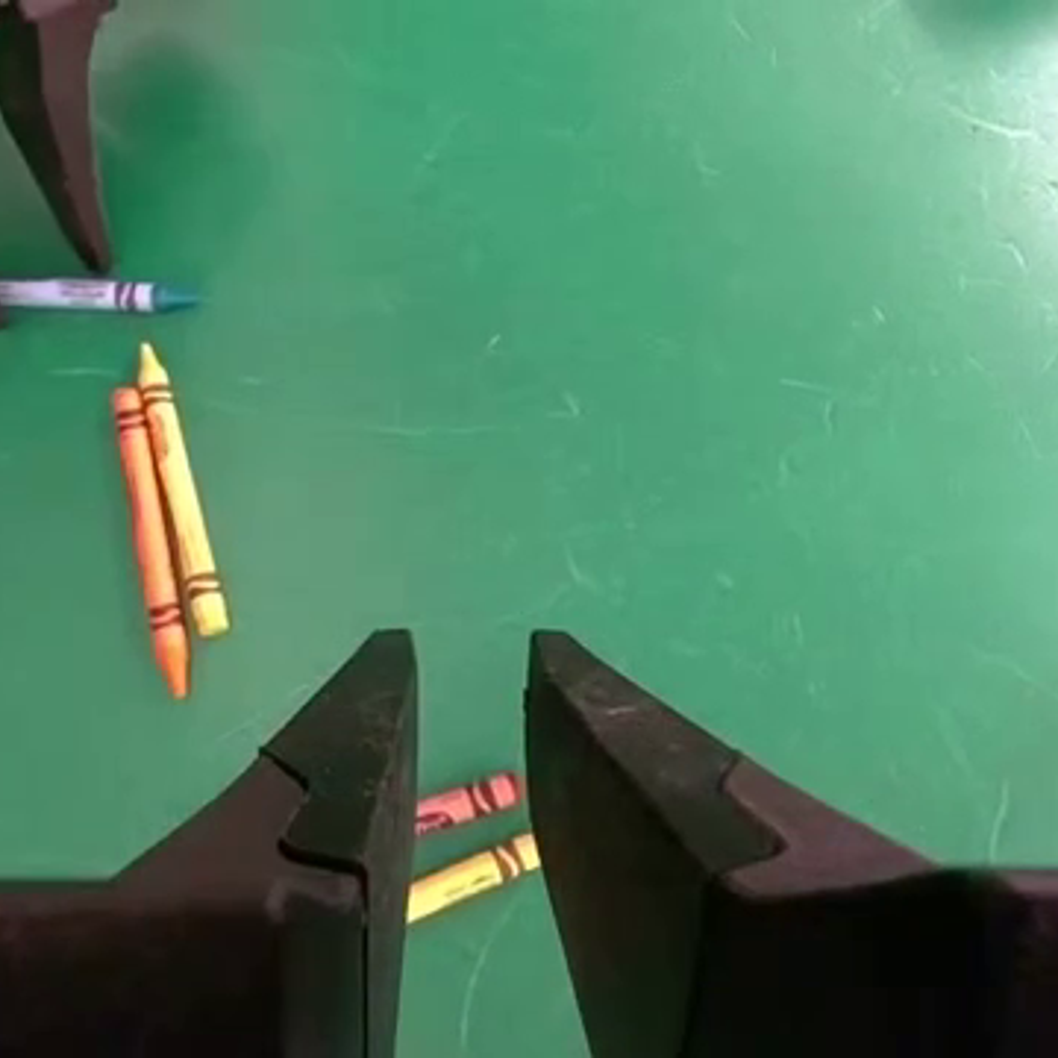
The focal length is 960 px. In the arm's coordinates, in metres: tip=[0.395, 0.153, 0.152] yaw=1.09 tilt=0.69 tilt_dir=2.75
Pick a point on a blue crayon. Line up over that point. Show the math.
Blue crayon: pixel (92, 295)
Where the gripper would land: (480, 777)
Gap right in the picture ≈ -0.117 m
Gap up in the picture ≈ 0.146 m
Picture right, in the arm's axes = (cos(yaw), sin(yaw)) = (cos(1.09), sin(1.09)) = (0.462, 0.887)
Picture up, in the arm's axes = (-sin(yaw), cos(yaw)) = (-0.887, 0.462)
Move = gap right × picture right + gap up × picture up = -0.117 × (0.462, 0.887) + 0.146 × (-0.887, 0.462) = (-0.184, -0.036) m
Target = tip + move = (0.395, 0.153) + (-0.184, -0.036) = (0.211, 0.117) m
Distance to move = √((-0.184)² + (-0.036)²) = 0.187 m
Already lined up (within 0.02 m)? 0.187 ≥ 0.02, so no
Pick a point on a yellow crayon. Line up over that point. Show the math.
Yellow crayon: pixel (157, 392)
Where the gripper would land: (480, 777)
Gap right in the picture ≈ -0.092 m
Gap up in the picture ≈ 0.110 m
Picture right, in the arm's axes = (cos(yaw), sin(yaw)) = (cos(1.09), sin(1.09)) = (0.462, 0.887)
Picture up, in the arm's axes = (-sin(yaw), cos(yaw)) = (-0.887, 0.462)
Move = gap right × picture right + gap up × picture up = -0.092 × (0.462, 0.887) + 0.110 × (-0.887, 0.462) = (-0.140, -0.031) m
Target = tip + move = (0.395, 0.153) + (-0.140, -0.031) = (0.255, 0.122) m
Distance to move = √((-0.140)² + (-0.031)²) = 0.143 m
Already lined up (within 0.02 m)? 0.143 ≥ 0.02, so no
